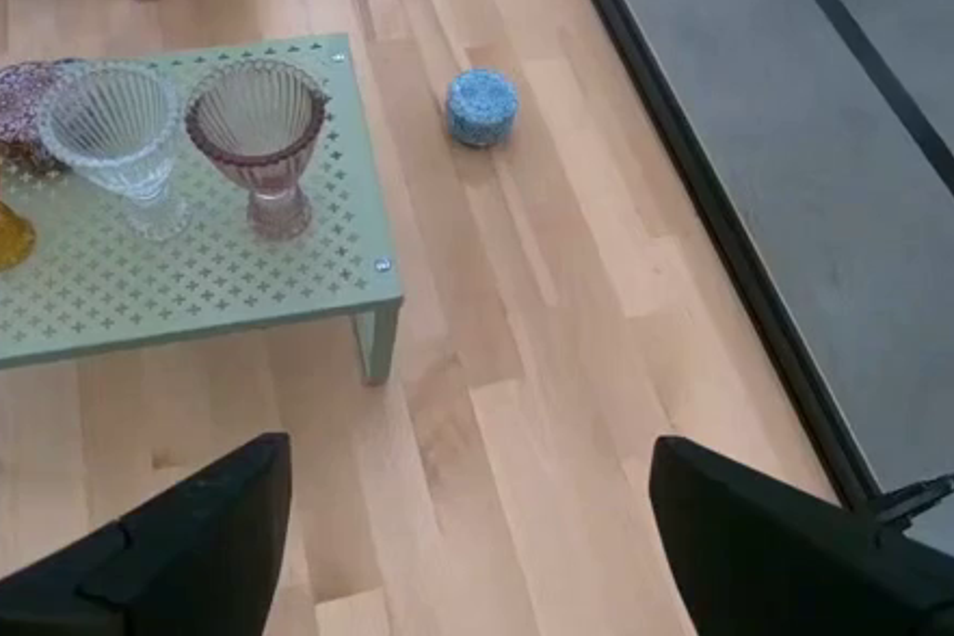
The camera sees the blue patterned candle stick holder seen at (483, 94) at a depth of 60.3 cm.
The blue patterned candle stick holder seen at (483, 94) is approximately 5.7 cm in width.
